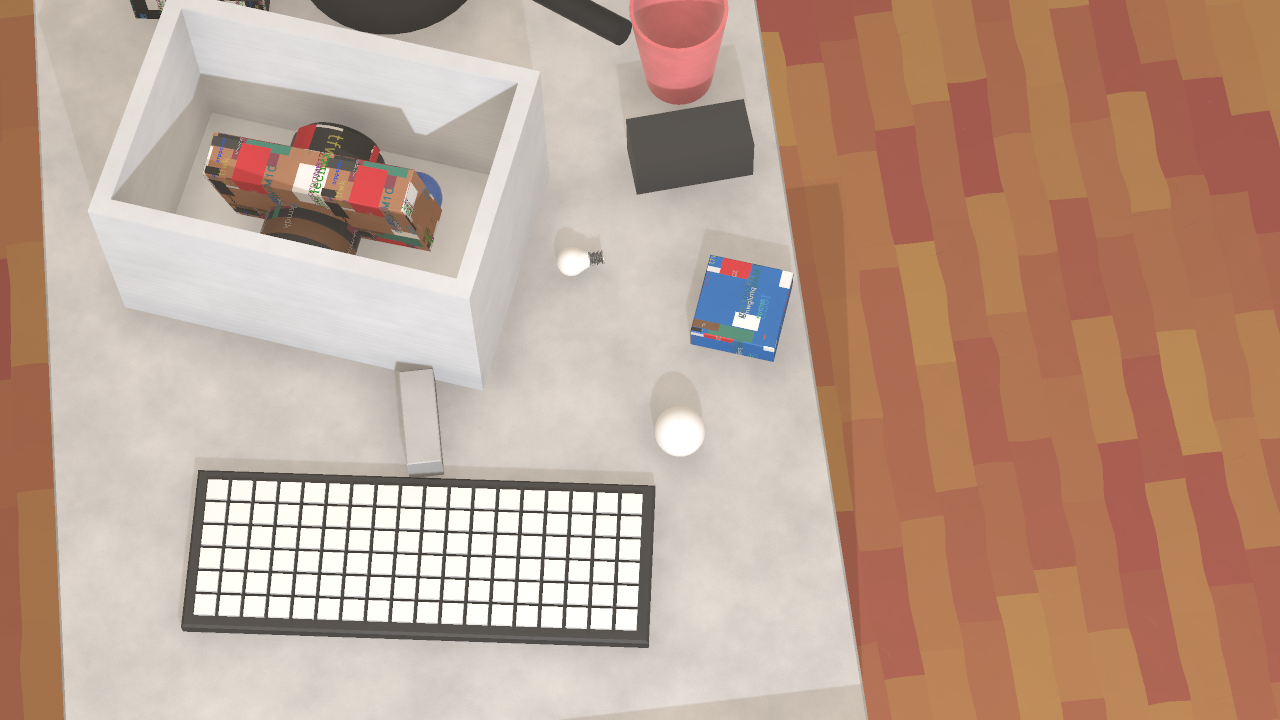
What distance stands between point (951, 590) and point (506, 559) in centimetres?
82.4

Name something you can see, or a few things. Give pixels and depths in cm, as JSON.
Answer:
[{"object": "ball", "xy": [679, 431], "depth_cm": 237.6}]

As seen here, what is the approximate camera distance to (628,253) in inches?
97.75

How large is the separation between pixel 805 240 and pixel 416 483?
36.91 inches

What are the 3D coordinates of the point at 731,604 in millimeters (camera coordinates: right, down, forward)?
(70, 188, 2357)

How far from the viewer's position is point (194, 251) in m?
2.332

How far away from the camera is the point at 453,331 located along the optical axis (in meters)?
2.342

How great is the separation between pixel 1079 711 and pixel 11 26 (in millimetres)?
1369

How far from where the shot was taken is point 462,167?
8.239 ft

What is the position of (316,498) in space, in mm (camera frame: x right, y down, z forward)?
(-251, 108, 2380)

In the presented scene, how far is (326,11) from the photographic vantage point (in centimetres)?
257.1

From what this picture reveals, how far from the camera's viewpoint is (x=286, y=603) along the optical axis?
2345mm

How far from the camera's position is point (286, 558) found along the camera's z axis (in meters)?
2.360

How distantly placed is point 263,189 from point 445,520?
0.967 feet

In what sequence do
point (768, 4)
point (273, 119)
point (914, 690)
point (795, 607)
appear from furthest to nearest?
point (768, 4), point (914, 690), point (273, 119), point (795, 607)

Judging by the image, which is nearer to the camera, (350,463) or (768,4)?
(350,463)

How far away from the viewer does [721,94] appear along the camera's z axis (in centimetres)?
254.2

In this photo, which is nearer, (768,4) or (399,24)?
(399,24)
